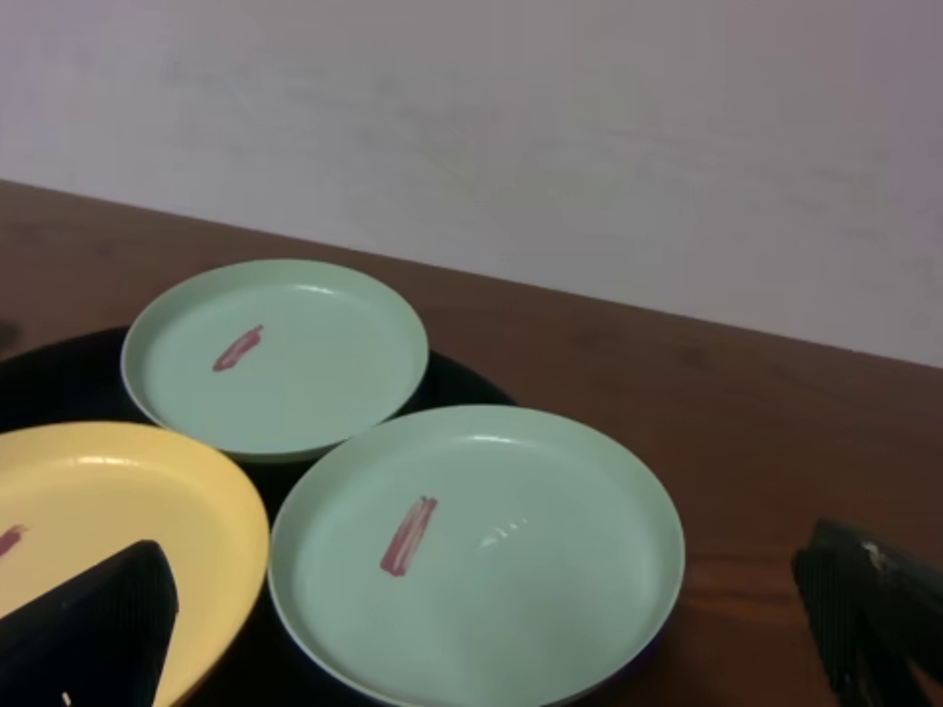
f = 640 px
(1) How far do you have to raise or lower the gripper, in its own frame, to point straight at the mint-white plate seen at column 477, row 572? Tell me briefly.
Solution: Go 147 mm down.
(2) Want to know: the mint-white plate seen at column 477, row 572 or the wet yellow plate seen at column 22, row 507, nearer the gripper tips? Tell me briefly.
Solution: It's the mint-white plate.
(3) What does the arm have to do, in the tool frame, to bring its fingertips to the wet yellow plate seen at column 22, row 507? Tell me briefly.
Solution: You'd move 213 mm left, 122 mm down and 169 mm forward.
